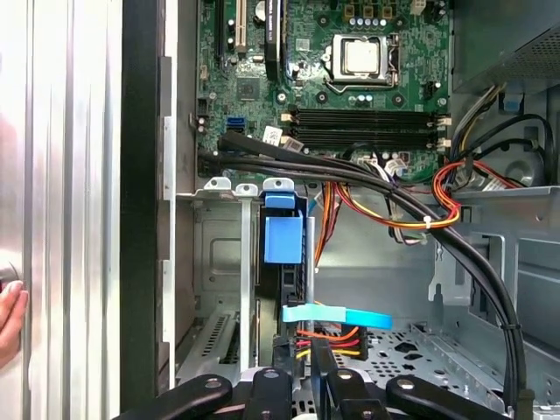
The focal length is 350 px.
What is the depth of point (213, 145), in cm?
33.3
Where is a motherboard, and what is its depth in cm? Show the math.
Pixel: (310, 76)
Edge pixels: (198, 85), (447, 91)
Apparent size = sqrt((447 - 198)^2 + (91 - 85)^2) = 249 px
True size: about 24.3 cm
Distance from the camera = focal length * true size / apparent size = 350 * 24.3 / 249 = 34.2 cm
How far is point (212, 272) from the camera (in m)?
0.346
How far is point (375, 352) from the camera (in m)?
0.299
